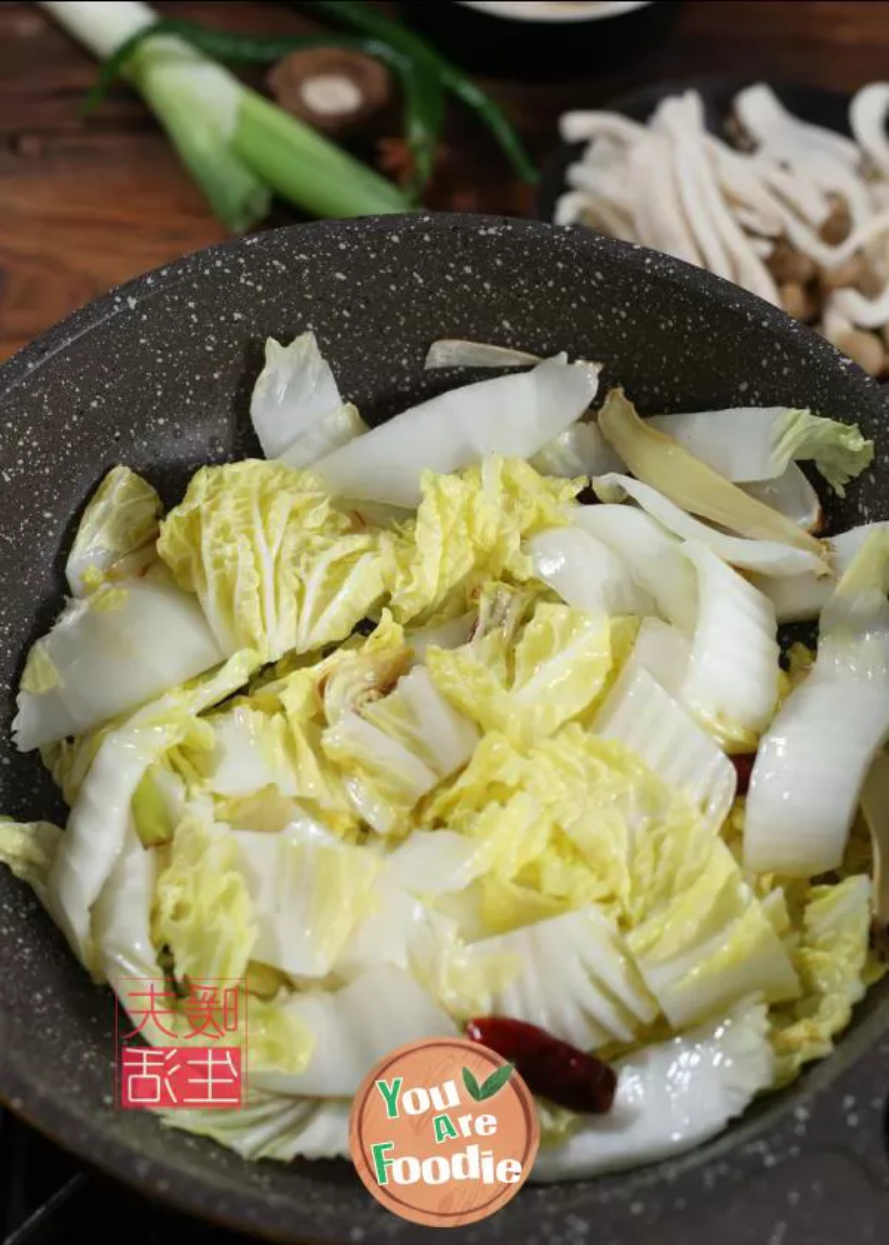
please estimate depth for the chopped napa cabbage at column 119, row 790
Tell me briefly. It's 0.512 m away.
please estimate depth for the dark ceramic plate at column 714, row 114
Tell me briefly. It's 0.764 m away.
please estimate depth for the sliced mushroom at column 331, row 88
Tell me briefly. It's 0.784 m away.
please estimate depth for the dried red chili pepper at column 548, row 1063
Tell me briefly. It's 0.484 m away.
